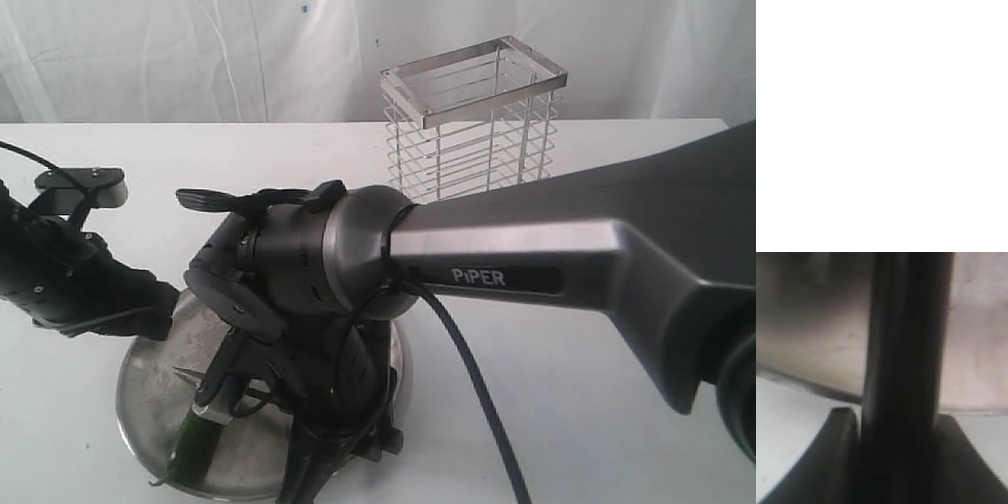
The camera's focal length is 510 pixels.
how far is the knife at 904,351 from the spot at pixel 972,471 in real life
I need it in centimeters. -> About 2.6 cm.
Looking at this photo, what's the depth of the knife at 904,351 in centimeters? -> About 9.9 cm.
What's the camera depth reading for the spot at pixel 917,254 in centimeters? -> About 9.3 cm.
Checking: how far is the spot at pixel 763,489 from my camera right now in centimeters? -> About 15.4 cm.
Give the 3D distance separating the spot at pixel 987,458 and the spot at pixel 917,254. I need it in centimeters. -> About 9.3 cm.
